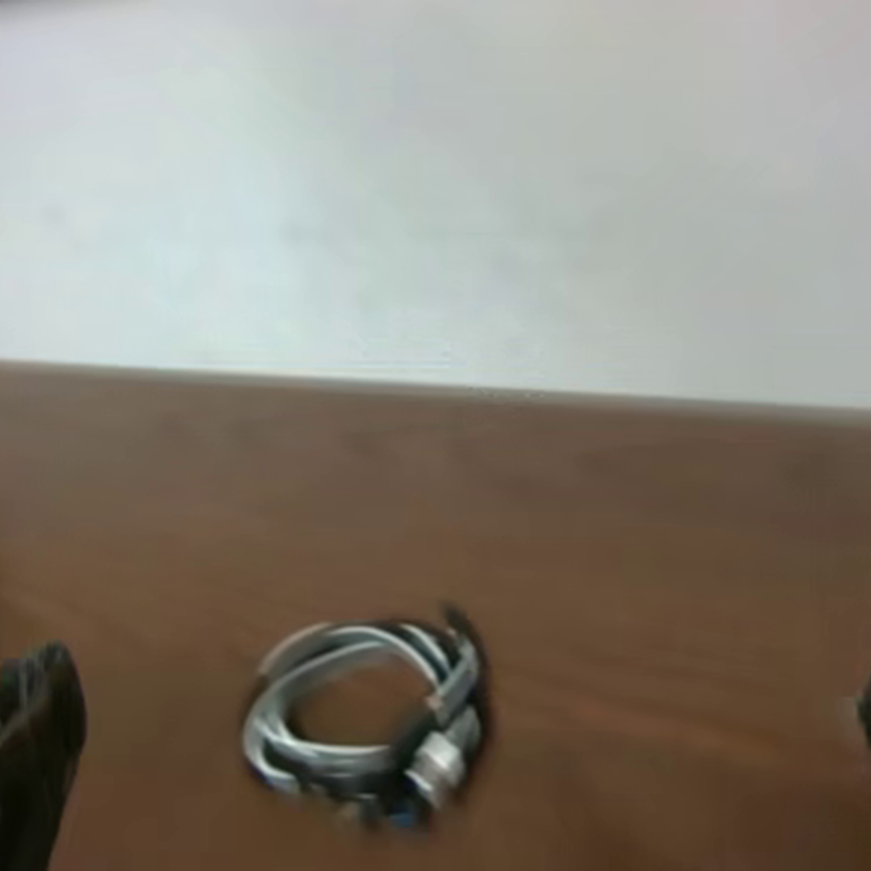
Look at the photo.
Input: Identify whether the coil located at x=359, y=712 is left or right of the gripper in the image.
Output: left
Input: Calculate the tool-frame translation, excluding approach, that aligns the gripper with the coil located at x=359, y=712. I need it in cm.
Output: 5.1 to the left and 21.4 down
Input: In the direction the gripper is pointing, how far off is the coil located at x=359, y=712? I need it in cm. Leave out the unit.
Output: 22.1
